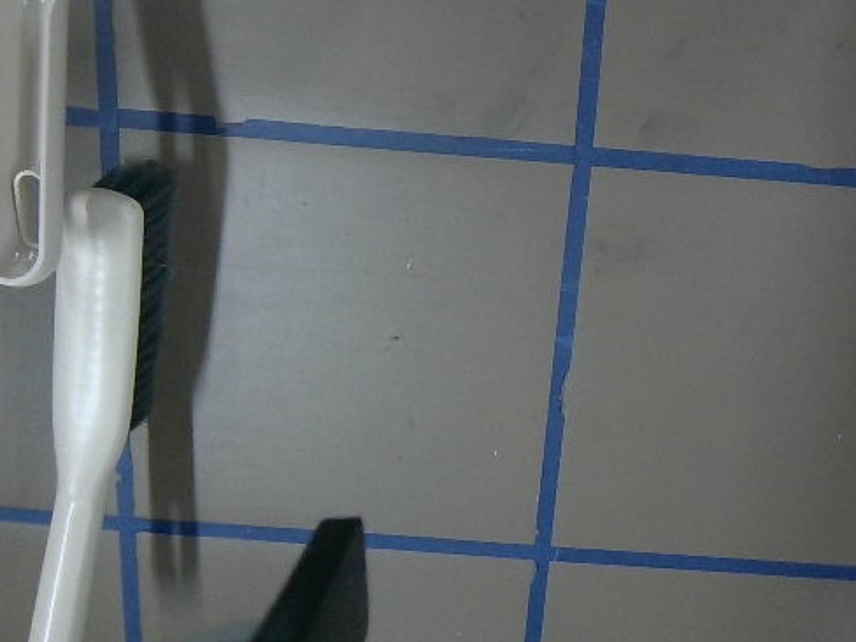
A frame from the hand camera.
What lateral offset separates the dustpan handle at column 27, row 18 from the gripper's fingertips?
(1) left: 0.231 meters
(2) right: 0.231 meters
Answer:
1
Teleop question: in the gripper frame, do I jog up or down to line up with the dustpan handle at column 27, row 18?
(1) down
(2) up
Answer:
2
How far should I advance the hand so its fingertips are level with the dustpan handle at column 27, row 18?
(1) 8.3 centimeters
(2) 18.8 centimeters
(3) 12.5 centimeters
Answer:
2
